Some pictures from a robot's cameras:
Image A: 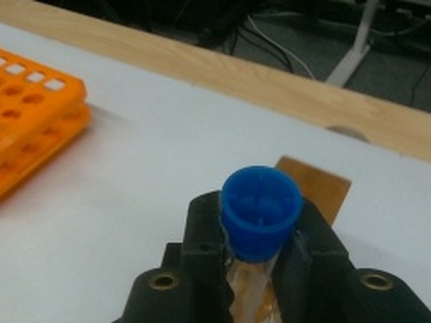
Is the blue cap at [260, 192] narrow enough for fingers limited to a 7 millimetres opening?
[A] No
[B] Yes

A

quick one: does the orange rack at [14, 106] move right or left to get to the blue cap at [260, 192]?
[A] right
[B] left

A

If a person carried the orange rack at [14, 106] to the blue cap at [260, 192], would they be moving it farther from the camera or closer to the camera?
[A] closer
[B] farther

A

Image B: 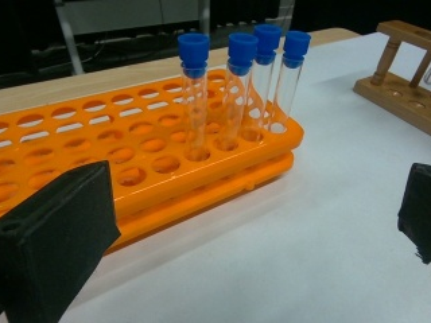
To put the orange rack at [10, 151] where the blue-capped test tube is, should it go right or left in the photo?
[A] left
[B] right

B

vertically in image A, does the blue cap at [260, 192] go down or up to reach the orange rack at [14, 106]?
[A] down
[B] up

B

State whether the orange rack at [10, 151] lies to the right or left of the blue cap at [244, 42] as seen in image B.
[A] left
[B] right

A

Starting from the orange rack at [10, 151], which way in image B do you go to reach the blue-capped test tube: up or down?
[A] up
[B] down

A

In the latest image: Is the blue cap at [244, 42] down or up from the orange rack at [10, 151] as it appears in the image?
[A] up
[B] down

A

